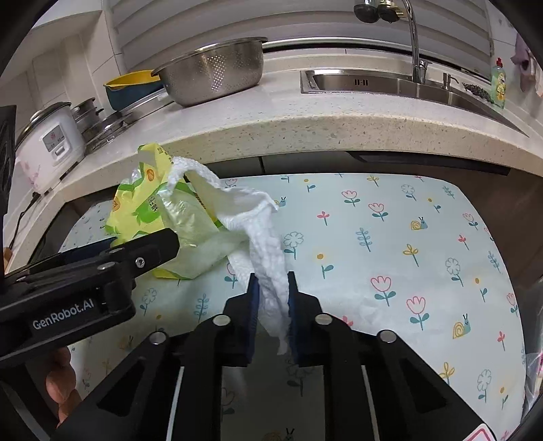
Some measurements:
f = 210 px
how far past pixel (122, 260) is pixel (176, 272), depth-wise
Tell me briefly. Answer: 2.8 in farther.
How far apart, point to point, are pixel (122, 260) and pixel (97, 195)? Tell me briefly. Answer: Straight line: 14.9 in.
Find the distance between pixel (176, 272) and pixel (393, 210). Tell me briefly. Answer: It's about 7.6 in.
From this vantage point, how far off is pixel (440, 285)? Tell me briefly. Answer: The depth is 4.4 in.
